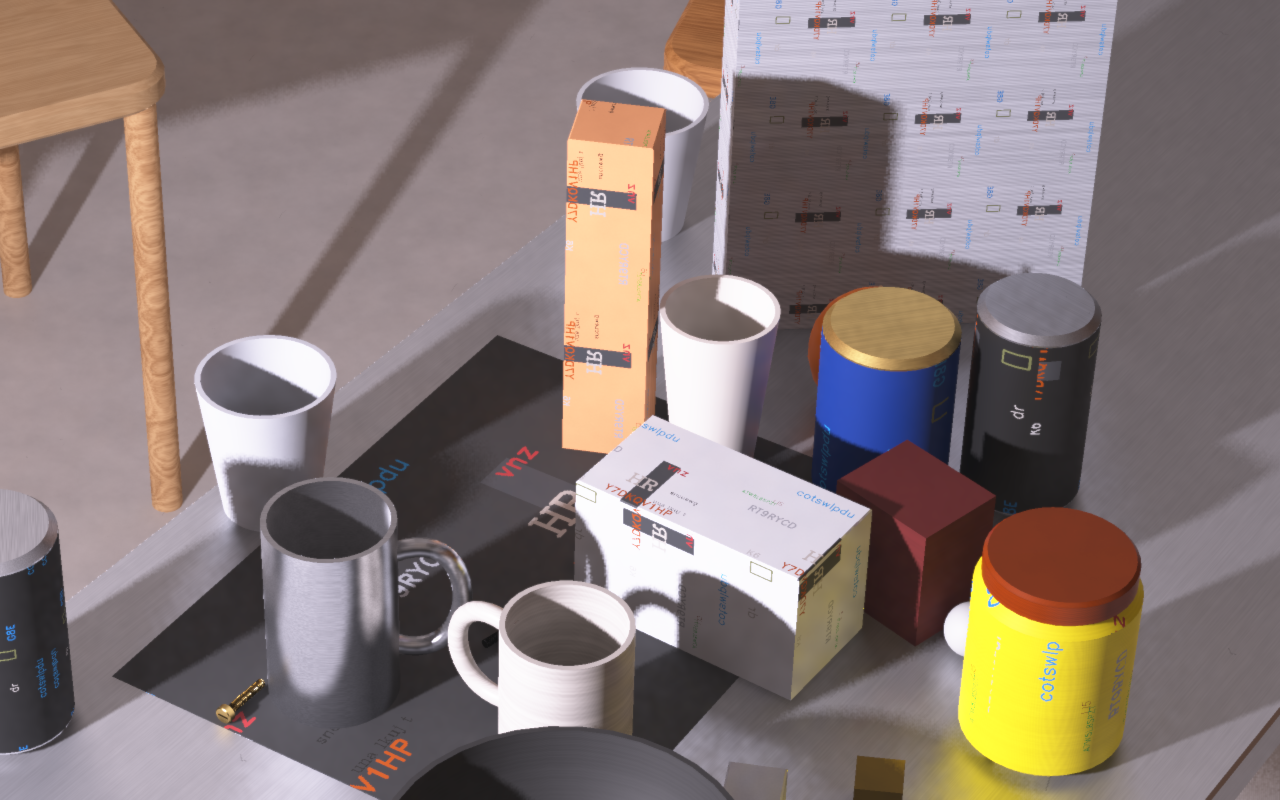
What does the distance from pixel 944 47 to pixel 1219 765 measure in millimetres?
436

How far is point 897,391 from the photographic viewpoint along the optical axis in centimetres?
181.1

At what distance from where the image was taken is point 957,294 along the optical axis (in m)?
2.01

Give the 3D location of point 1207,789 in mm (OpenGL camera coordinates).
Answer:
(281, -193, -1709)

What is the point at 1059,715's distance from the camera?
168.1cm

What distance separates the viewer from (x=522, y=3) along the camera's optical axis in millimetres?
3900

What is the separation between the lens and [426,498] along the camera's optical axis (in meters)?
1.88

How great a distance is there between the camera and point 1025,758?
5.579 feet

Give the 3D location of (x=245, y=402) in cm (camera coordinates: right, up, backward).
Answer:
(-21.3, -0.1, -186.1)

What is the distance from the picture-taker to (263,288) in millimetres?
3441

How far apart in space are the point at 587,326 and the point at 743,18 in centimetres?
18.9

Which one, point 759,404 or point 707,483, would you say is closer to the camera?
point 707,483

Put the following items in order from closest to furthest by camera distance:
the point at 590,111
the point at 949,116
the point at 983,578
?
the point at 983,578 → the point at 590,111 → the point at 949,116

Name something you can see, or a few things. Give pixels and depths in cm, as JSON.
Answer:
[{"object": "mug", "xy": [340, 600], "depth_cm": 167.7}, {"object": "cup", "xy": [718, 356], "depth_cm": 183.7}]

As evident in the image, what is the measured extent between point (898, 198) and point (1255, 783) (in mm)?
1103

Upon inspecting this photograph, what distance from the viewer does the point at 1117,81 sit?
2.24 meters

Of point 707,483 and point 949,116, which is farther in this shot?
point 949,116

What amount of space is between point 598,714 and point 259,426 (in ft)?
0.86
